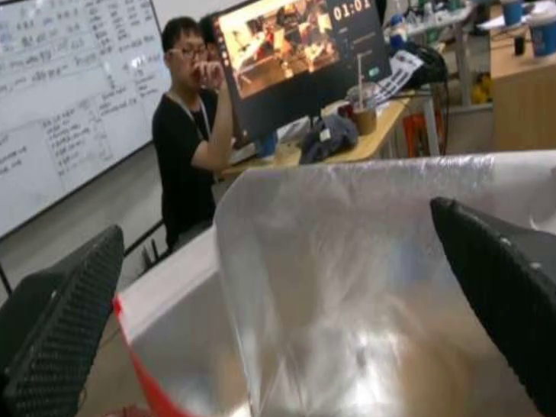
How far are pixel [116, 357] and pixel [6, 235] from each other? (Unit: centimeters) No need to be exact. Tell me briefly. 83 cm or so.
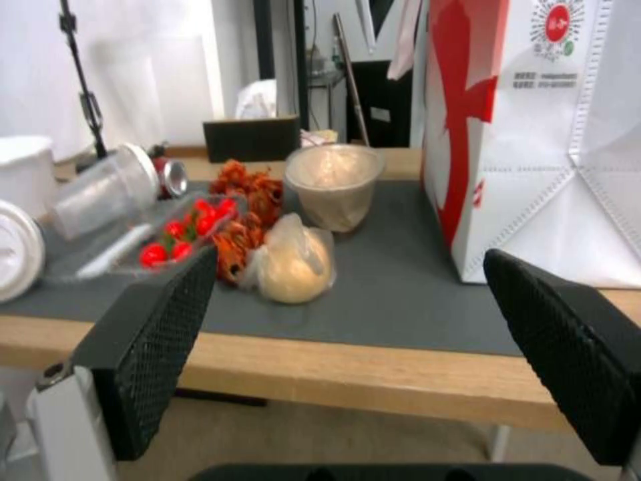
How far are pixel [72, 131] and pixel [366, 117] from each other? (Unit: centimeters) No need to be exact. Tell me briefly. 225 cm or so.
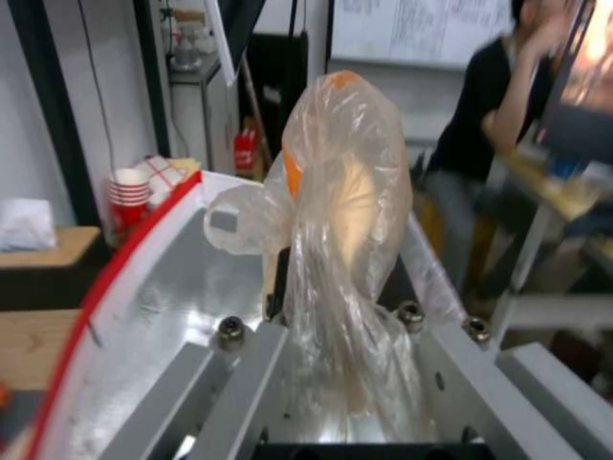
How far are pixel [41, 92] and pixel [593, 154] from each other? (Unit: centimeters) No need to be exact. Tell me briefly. 143 cm or so.
